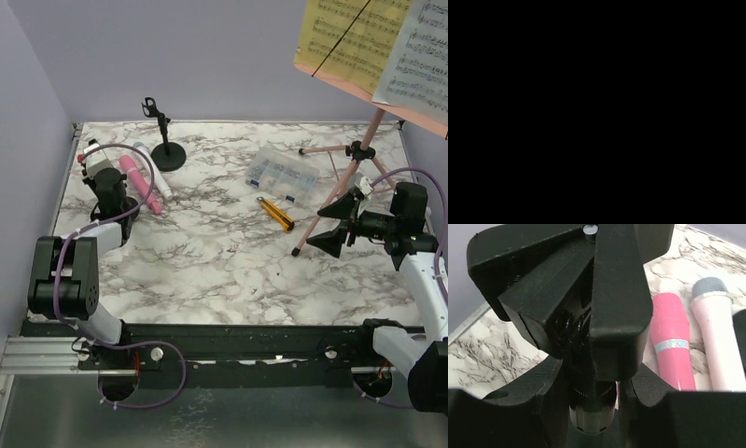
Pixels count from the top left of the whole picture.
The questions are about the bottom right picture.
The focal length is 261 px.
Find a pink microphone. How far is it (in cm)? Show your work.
Pixel: (671, 342)
Edge pixels: (653, 344), (688, 340)
Apparent size = √((688 - 653)² + (344 - 340)²) = 35 px
Actual size ≈ 3.7 cm
Distance from the camera = focal length × actual size / apparent size = 261 × 3.7 / 35 = 27.6 cm
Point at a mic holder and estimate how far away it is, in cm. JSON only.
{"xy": [588, 405], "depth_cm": 11.0}
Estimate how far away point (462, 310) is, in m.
0.323
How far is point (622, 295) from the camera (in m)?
0.061
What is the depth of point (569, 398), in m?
0.115
